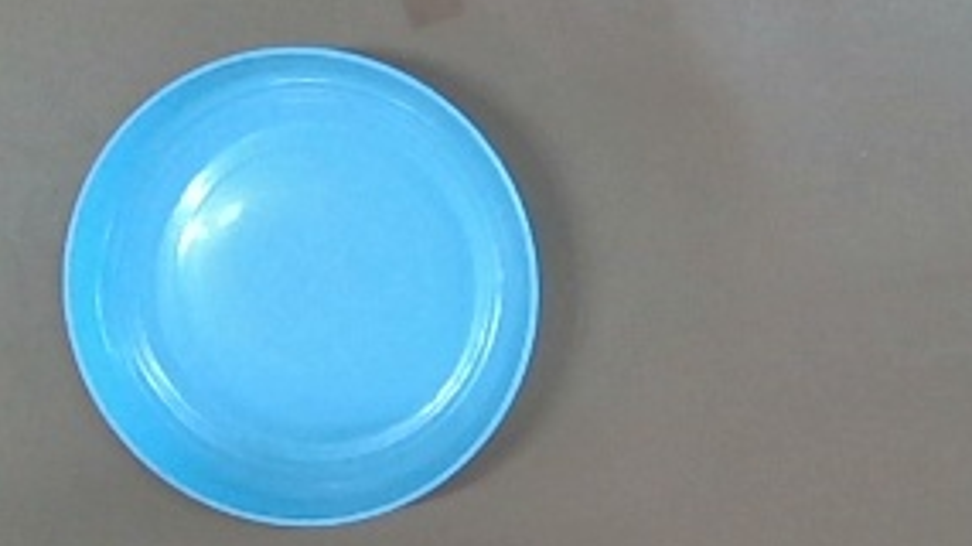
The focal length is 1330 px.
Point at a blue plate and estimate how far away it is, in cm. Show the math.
Pixel: (305, 288)
Endpoints: (301, 49), (301, 523)
Span in pixels = 523 - 49 = 474 px
Actual span ≈ 19.8 cm
Depth = focal length × actual span / span in pixels = 1330 × 19.8 / 474 = 55.6 cm
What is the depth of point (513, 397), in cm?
56.6
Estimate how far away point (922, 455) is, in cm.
55.7
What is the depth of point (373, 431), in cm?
56.4
